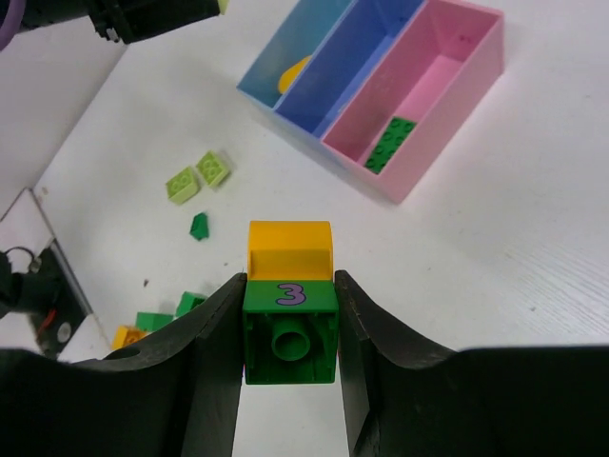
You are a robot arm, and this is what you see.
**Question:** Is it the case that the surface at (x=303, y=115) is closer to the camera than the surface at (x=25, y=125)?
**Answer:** Yep.

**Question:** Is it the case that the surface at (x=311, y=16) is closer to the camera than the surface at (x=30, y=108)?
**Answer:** Yep.

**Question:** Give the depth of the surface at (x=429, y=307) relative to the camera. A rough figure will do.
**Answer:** Around 337 mm.

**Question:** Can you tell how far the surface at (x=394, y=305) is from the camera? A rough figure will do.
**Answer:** Around 353 mm.

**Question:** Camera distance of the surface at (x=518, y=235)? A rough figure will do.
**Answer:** Around 318 mm.

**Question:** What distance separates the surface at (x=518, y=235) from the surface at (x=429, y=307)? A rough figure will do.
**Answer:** Around 97 mm.

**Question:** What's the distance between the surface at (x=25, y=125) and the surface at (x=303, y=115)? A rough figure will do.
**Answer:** Around 605 mm.

